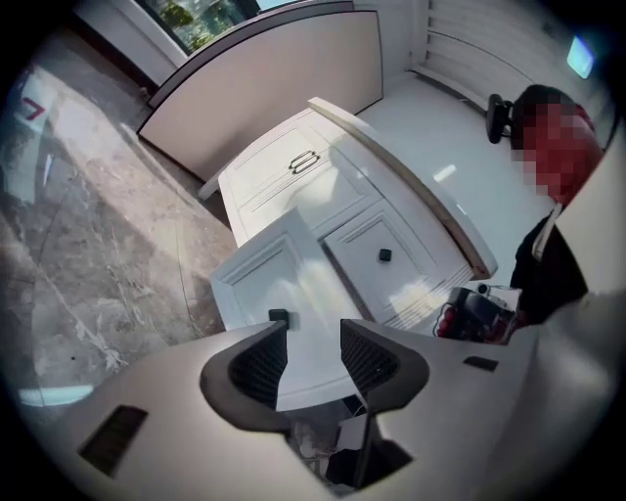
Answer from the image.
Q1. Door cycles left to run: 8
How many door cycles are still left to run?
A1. 8 cycles

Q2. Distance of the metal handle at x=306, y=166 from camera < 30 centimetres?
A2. no

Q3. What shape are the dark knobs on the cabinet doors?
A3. The knobs are roughly square.

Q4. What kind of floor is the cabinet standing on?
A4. grey, marble-look floor

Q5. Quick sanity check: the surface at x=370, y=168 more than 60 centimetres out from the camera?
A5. no

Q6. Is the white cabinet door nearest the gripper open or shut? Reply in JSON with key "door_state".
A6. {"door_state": "open"}

